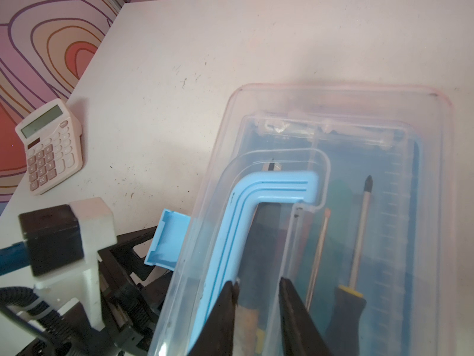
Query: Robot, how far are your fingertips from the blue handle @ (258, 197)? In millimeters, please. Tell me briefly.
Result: 58 millimeters.
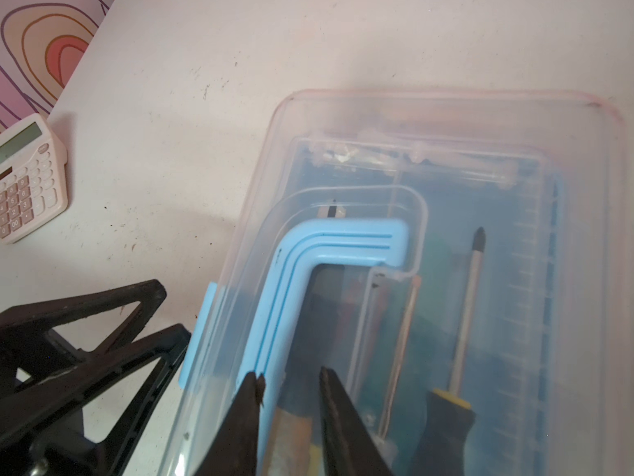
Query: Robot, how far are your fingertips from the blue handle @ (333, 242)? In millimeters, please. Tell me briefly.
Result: 65 millimeters.
